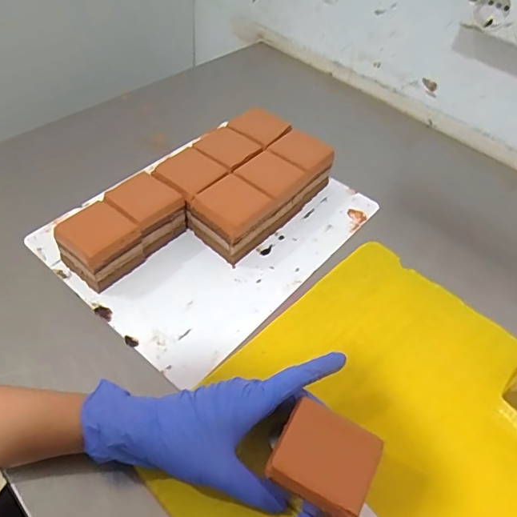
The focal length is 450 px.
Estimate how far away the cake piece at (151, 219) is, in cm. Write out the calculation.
Edge pixels: (128, 178), (173, 239)
Physical size ~ 7.8 cm
Size in the image = sqrt((173 - 128)**2 + (239 - 178)**2) = 76 px
Depth = focal length * physical size / size in the image = 450 * 7.8 / 76 = 46.2 cm
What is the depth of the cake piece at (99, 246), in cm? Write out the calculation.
Edge pixels: (67, 267), (132, 222)
Physical size ~ 7.7 cm
Size in the image = sqrt((132 - 67)**2 + (267 - 222)**2) = 79 px
Depth = focal length * physical size / size in the image = 450 * 7.7 / 79 = 43.9 cm
